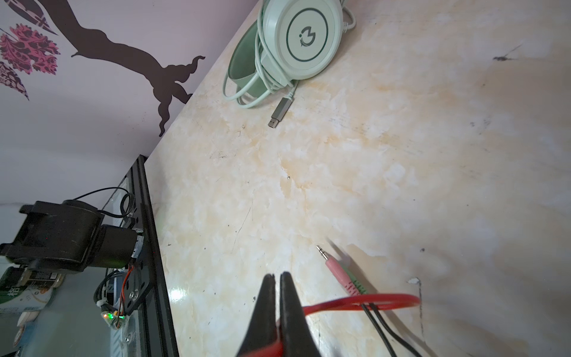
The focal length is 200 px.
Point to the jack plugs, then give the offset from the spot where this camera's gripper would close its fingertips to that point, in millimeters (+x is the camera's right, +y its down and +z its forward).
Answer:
(338,268), offset (52, 26, 70)

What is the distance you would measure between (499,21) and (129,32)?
64.5 cm

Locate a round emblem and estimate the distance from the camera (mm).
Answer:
[305,36], 236 mm

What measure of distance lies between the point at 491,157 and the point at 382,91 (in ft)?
0.349

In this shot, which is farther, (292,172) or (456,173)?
(292,172)

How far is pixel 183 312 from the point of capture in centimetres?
25.3

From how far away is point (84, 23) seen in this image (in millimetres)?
428

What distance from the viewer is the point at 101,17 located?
43.8 centimetres

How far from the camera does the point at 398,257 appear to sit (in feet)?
0.493

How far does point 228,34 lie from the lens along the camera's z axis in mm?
586

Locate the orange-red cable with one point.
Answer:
(364,298)

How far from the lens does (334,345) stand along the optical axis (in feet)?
0.498

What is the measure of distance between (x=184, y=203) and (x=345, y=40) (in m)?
0.347

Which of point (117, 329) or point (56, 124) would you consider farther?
point (56, 124)

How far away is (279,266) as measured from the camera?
20.3cm

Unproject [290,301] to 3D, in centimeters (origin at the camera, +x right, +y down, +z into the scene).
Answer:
(0.5, 4.6, 7.3)

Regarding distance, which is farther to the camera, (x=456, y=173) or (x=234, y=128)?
(x=234, y=128)

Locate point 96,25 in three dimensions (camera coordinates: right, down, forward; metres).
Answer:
(-0.396, -0.296, 0.439)

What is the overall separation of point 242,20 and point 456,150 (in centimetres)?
63.5

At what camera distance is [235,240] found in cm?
25.0
